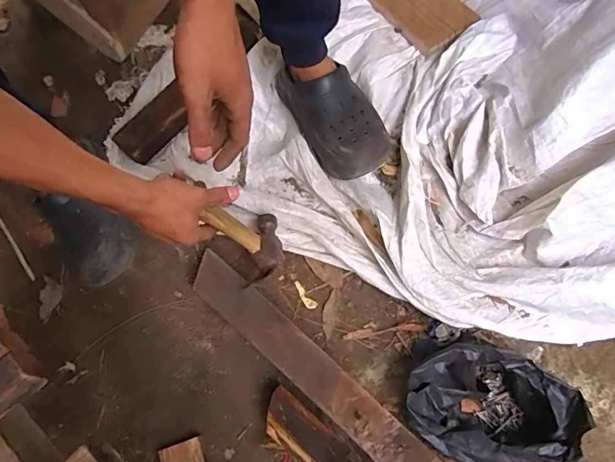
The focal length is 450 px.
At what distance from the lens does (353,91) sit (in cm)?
71.6

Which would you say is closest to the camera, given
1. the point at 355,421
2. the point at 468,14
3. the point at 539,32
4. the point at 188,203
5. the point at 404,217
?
the point at 188,203

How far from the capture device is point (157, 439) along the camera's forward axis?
2.016ft

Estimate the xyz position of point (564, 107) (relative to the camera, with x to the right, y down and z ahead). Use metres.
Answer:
(0.356, -0.171, 0.622)

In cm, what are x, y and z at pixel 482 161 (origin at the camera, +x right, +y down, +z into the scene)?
(26.2, -10.4, 67.1)

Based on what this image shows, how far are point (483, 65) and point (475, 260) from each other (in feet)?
1.11

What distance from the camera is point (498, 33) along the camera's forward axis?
0.78 meters

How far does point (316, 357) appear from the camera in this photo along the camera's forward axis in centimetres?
59.7

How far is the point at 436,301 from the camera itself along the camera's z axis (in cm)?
61.7

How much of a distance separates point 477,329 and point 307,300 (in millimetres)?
252

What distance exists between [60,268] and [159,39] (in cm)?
46.9

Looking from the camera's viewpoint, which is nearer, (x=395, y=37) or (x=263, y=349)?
(x=263, y=349)

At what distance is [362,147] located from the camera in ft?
2.15

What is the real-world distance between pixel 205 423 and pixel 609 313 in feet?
1.89

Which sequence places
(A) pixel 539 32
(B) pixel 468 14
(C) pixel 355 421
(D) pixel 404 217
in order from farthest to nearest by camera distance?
(B) pixel 468 14 > (A) pixel 539 32 > (D) pixel 404 217 > (C) pixel 355 421

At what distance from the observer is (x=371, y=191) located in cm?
70.7

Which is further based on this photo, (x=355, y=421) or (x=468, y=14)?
(x=468, y=14)

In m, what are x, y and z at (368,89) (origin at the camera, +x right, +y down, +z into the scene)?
(0.105, -0.240, 0.771)

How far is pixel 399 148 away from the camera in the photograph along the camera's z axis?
73.1 centimetres

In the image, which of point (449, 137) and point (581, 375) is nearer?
point (581, 375)

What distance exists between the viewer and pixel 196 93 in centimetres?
36.4

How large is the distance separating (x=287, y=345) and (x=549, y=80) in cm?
54.8

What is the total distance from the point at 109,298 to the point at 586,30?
2.735 feet
